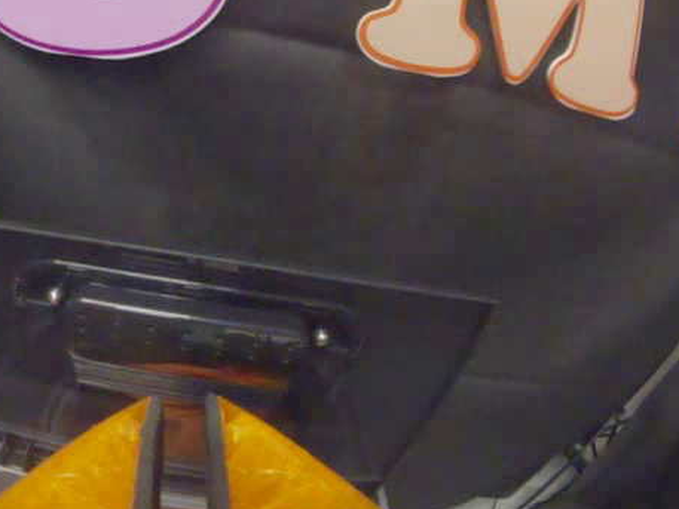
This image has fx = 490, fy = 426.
measured distance the washing machine near [193, 313] to the spot at [79, 143] = 0.275 m.
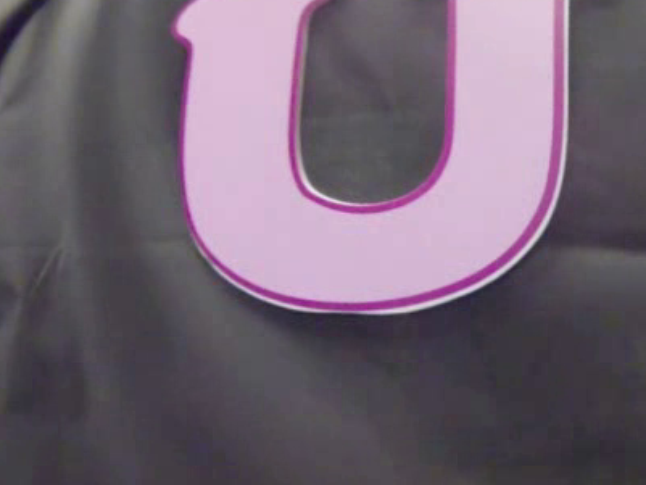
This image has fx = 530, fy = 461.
measured distance the spot at [479, 62] to the spot at [422, 366] = 0.209 m.
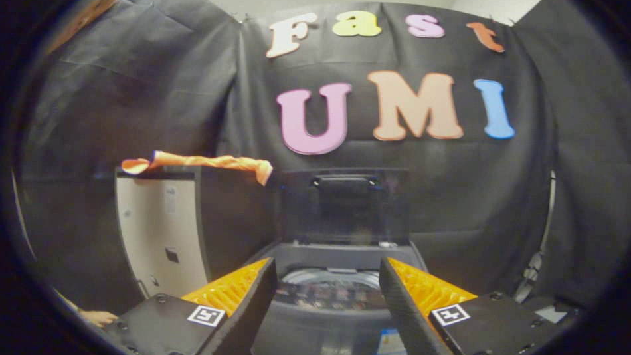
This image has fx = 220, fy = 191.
measured distance the washing machine near [329, 326] to the cabinet near [163, 239] = 0.344 m.
